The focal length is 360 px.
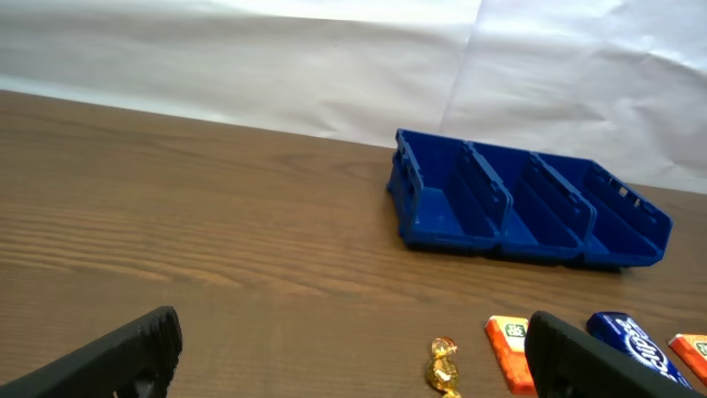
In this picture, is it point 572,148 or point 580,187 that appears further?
point 572,148

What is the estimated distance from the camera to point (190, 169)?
45.4 cm

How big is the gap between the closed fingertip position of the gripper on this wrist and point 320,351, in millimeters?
195

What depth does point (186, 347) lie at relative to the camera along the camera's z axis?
256 mm

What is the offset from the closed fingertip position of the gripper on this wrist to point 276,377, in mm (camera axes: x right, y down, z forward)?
(-48, 88, 153)

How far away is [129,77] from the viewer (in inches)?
21.39

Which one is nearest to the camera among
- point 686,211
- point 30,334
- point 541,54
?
point 30,334

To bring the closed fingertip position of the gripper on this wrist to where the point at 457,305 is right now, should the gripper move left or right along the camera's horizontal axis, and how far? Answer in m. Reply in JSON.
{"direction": "right", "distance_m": 0.106}

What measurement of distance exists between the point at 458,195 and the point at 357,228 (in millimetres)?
147

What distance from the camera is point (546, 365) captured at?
0.082 m

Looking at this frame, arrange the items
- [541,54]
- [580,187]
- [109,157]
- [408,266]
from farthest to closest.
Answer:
[541,54] → [580,187] → [109,157] → [408,266]

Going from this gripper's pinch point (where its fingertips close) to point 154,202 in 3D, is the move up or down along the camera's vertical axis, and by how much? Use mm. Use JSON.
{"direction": "up", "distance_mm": 33}

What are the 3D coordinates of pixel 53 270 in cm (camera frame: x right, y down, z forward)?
(-23.9, 5.7, 29.0)

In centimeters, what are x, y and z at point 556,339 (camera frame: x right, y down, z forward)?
(4.7, 3.1, 7.9)

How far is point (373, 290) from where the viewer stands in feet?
1.102

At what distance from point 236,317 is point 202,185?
0.202 m

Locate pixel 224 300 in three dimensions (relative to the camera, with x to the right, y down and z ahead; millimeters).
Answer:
(-100, 83, 296)

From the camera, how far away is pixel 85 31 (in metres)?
0.508

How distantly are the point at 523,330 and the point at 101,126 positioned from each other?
1.911ft

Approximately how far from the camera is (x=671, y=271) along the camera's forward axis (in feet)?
1.488

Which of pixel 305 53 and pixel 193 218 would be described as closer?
pixel 193 218

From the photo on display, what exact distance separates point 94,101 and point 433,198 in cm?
54.4

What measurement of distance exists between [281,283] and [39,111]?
1.547ft

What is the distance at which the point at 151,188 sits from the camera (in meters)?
0.405

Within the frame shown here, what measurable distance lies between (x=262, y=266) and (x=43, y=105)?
46.2 cm

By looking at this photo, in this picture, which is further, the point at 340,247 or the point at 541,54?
the point at 541,54

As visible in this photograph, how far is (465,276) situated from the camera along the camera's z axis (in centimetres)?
37.4
